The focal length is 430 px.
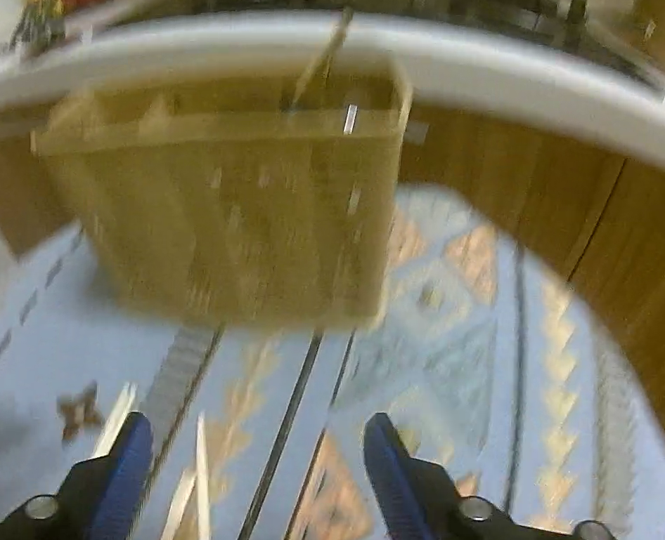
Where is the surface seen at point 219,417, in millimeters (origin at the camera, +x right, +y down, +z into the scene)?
(-63, 84, 231)

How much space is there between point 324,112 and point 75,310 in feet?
0.75

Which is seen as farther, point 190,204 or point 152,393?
point 152,393

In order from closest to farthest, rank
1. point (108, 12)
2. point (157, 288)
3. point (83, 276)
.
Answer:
point (157, 288)
point (83, 276)
point (108, 12)

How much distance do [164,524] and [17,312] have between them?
220 mm

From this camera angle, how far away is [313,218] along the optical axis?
0.663 feet

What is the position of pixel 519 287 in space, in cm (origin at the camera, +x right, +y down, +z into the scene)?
(13.8, 1.0, 29.6)

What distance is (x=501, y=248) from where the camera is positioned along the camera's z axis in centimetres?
32.2

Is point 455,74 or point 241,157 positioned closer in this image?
point 241,157

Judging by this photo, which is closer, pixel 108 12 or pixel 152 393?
pixel 152 393

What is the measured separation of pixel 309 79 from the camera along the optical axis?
21.8 cm

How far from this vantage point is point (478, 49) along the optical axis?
1.185 feet

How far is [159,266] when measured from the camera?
23.8 cm

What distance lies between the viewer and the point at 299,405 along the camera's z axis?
0.24m

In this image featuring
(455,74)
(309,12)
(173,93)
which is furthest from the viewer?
(309,12)

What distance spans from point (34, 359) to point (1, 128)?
17.57 inches

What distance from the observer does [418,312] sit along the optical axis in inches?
11.08

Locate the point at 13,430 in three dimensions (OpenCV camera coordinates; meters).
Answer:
(-0.209, 0.103, 0.214)

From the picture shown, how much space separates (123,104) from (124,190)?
76mm

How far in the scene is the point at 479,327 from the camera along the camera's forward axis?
0.898 ft

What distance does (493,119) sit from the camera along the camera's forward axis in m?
0.39

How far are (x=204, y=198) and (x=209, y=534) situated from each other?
0.556 feet

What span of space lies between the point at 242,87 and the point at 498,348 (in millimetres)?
220
